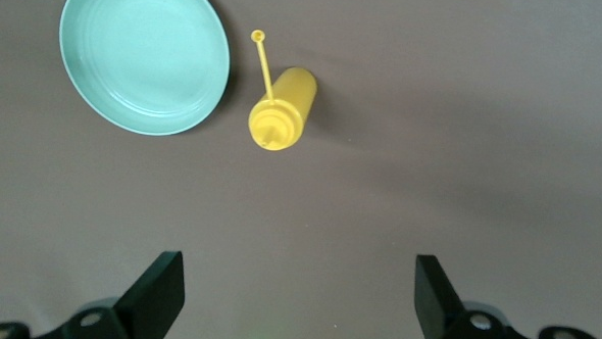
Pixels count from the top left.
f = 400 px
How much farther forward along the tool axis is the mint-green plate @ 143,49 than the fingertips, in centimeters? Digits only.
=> 32.3
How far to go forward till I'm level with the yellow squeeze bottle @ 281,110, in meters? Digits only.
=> 0.177
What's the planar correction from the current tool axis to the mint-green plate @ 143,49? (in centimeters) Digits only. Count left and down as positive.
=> [+20.9, -10.7]
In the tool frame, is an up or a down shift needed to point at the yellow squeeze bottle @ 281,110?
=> up
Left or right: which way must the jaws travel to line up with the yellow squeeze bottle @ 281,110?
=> left
